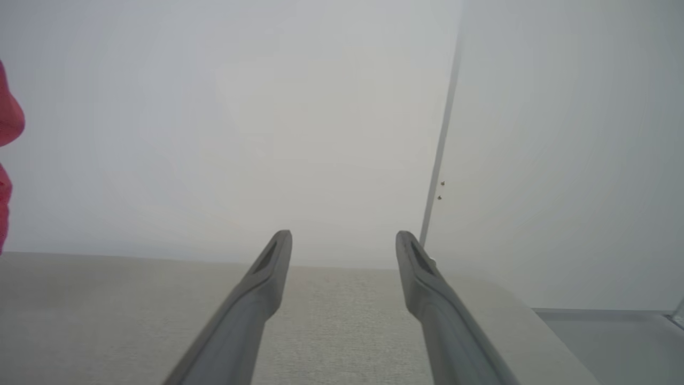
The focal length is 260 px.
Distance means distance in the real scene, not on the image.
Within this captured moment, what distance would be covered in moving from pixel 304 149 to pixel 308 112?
78mm

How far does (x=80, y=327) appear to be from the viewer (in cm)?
30.4

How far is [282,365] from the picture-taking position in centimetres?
28.1

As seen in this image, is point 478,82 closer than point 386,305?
No

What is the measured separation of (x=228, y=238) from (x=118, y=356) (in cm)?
35.9

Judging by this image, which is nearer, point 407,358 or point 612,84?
point 407,358

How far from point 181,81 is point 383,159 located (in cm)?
44.2

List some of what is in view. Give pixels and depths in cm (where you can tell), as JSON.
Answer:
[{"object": "garment", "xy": [8, 117]}, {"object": "table", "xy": [107, 310], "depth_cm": 33.4}, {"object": "wall", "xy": [267, 107], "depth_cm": 54.4}]

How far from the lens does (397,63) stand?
52.9 centimetres

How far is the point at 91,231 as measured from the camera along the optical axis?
598 mm

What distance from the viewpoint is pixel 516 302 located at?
0.44 m

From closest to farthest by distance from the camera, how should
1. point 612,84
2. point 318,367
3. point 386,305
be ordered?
point 318,367
point 386,305
point 612,84

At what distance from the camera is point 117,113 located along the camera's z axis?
52.9 cm

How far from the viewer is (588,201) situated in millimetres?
702

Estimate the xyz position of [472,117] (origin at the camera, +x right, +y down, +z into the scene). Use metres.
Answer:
(0.308, -0.174, 0.622)

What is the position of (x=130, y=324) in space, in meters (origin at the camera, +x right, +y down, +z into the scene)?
(-0.259, 0.163, 0.314)

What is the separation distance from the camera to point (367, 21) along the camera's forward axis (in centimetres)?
50.6

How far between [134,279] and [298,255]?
0.32 metres
